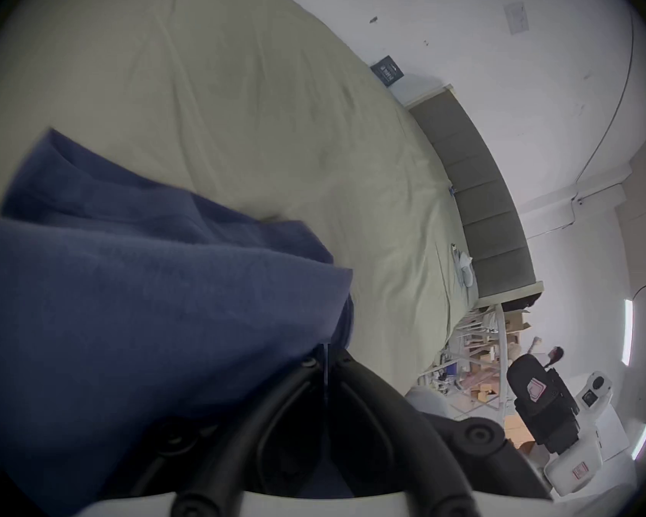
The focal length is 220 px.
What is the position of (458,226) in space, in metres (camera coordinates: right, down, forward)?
(0.541, -0.126, 0.754)

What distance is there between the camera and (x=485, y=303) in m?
0.77

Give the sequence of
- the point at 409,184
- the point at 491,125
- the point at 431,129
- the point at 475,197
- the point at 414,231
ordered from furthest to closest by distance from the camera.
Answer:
the point at 491,125
the point at 431,129
the point at 475,197
the point at 409,184
the point at 414,231

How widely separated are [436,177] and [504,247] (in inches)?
16.90

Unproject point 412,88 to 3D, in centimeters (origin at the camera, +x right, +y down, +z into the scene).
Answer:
(52.5, -99.4, 94.7)

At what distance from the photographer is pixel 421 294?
0.32m

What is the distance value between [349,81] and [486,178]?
83.7 cm

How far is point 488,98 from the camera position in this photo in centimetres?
91.8

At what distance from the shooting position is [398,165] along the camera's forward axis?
373 millimetres

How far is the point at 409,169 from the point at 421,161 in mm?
233

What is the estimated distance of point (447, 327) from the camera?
1.336 feet

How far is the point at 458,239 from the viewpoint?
690 mm

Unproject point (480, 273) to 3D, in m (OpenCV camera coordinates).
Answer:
(0.671, 0.070, 0.771)

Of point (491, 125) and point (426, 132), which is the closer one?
point (426, 132)

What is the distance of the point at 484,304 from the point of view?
0.78 meters

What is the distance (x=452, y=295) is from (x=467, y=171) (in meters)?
0.70

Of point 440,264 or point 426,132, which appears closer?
point 440,264

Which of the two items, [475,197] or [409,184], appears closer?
[409,184]

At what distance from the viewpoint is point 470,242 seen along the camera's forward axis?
805mm

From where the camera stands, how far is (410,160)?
477 mm

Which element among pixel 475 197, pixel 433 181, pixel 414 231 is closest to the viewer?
pixel 414 231

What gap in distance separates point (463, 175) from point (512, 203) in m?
0.27

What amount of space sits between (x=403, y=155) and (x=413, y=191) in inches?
3.80
